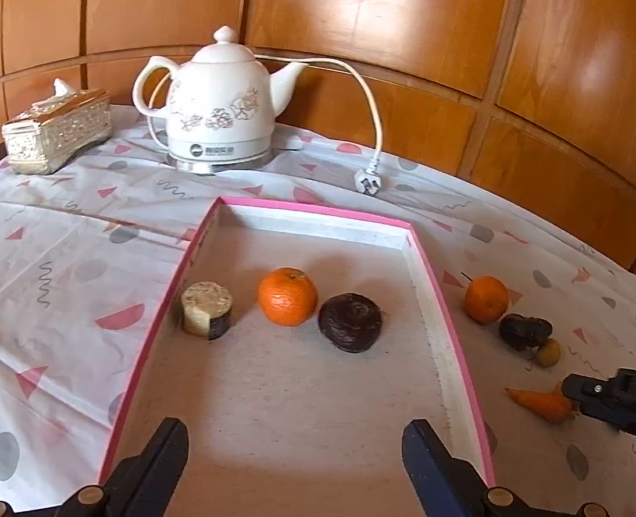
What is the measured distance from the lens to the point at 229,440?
16.6cm

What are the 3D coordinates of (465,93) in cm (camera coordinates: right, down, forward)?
(22.1, -25.6, 46.7)

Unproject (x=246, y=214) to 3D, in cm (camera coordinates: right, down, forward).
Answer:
(-6.7, -4.2, 33.4)

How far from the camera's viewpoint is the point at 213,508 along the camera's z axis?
0.438 feet

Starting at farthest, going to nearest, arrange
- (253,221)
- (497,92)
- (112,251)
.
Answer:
(497,92), (253,221), (112,251)

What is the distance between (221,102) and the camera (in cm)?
40.0

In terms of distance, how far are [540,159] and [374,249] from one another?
0.36 meters

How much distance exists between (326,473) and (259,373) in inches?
2.88

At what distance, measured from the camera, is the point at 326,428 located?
182 millimetres

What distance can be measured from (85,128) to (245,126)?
29.4cm

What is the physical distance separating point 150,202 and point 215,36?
0.24 meters

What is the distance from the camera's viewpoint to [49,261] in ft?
0.87

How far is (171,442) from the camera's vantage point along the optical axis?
0.09 meters

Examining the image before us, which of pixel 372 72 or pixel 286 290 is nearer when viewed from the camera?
pixel 286 290

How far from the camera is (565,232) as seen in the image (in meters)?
0.50

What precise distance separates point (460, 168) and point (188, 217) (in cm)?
40.9

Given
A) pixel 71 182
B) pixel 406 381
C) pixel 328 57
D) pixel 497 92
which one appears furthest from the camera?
pixel 328 57

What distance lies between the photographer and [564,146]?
44.6 cm

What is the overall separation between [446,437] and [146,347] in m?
0.18

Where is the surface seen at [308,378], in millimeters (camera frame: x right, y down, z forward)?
(-5, 73, 209)

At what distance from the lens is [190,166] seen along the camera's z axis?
1.453 feet

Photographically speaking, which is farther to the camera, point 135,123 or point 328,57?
point 135,123

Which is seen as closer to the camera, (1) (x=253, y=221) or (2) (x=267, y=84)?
(1) (x=253, y=221)
